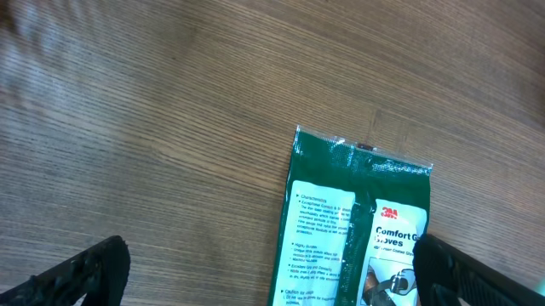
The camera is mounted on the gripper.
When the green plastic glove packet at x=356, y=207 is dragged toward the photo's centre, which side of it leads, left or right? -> Left
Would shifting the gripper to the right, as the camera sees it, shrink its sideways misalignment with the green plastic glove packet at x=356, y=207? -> Yes
